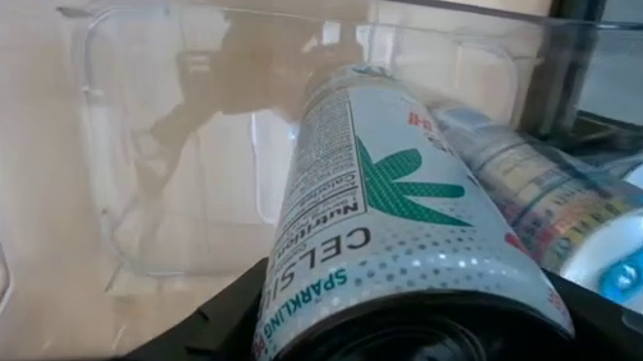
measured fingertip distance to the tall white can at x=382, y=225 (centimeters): 3.9
